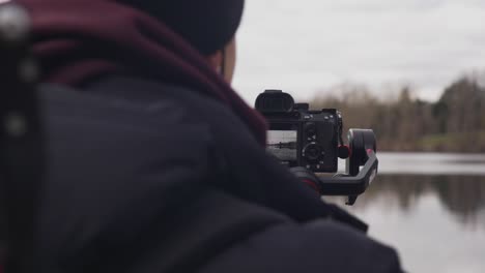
The image puts the camera lcd screen located at 283,144 at a depth of 111.6 cm.
Seen from the camera, the camera located at 318,144 lies at a depth of 114.2 cm.
